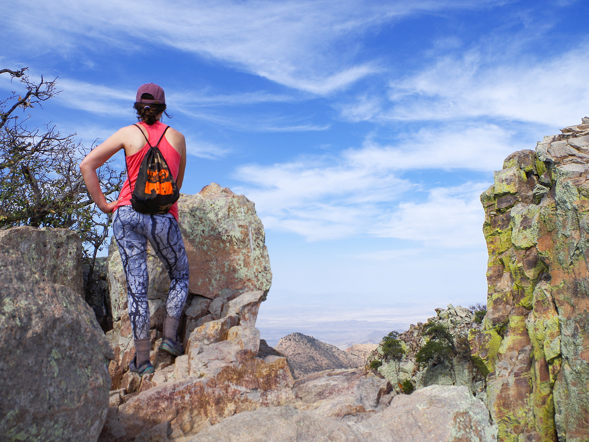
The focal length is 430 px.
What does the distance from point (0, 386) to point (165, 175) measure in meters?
3.08

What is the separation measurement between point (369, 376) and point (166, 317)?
115 inches

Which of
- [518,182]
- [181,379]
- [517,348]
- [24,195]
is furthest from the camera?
[518,182]

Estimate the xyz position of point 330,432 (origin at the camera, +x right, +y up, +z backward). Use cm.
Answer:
(38, -223, -451)

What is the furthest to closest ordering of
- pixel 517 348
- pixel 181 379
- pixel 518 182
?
pixel 518 182, pixel 517 348, pixel 181 379

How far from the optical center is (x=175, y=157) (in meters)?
5.76

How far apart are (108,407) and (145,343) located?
1.45 metres

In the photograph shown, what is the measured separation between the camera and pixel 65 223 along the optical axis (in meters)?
9.13

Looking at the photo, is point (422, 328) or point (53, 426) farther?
point (422, 328)

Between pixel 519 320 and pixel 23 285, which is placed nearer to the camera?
pixel 23 285

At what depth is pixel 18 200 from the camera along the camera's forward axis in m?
8.94

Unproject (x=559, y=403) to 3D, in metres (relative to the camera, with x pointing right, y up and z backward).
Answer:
(3.93, -2.71, -6.44)

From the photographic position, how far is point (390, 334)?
105ft

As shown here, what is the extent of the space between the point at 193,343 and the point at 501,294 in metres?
7.49

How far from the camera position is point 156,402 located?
4.68 meters

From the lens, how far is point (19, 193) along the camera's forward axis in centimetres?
903

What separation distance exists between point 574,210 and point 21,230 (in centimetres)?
864

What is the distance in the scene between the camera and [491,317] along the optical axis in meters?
10.3

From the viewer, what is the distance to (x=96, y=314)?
25.6ft

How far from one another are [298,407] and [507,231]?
847cm

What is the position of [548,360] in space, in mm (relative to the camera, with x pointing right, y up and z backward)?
(3942, -2161, -6733)

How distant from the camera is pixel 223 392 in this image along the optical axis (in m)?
4.98
